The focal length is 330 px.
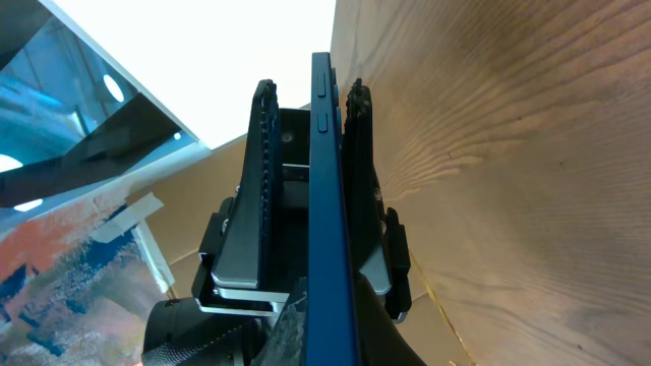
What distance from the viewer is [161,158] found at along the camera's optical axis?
0.864 metres

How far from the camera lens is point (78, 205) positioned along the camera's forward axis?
2.740ft

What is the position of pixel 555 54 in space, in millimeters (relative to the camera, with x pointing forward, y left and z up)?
(245, -175, 95)

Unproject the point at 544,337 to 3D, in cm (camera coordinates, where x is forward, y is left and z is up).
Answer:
(44.6, -30.3, -21.3)

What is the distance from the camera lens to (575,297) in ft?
1.154

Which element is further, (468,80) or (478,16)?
(468,80)

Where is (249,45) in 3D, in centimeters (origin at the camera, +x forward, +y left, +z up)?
(55.9, 12.4, 23.1)

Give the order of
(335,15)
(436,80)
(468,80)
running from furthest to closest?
(335,15), (436,80), (468,80)

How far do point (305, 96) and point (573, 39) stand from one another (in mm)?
679

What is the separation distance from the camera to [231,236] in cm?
12.0

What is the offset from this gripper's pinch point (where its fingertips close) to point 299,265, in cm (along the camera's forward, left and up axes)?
(5.0, 1.0, -0.2)

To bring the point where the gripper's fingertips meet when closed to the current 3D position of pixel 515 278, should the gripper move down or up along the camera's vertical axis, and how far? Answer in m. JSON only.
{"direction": "down", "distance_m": 0.097}

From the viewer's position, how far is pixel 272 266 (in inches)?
5.64

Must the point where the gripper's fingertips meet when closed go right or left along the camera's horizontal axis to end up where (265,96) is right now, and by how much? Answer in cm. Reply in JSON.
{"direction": "left", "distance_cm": 1.8}

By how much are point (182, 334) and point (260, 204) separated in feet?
0.428

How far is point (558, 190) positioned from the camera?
303 mm

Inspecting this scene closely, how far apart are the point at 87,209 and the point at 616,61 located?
1015 millimetres

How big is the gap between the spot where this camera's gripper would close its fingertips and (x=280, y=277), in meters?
0.048

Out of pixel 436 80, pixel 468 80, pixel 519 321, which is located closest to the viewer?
pixel 468 80

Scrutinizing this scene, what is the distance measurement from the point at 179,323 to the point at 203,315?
0.048ft

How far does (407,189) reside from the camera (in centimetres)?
66.9

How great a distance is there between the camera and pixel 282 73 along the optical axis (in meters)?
0.695

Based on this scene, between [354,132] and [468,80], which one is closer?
[354,132]

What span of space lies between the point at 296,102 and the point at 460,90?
559 millimetres

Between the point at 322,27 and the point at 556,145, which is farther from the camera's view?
the point at 322,27

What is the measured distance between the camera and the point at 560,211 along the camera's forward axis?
0.314 m

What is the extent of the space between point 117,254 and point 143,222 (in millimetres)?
100
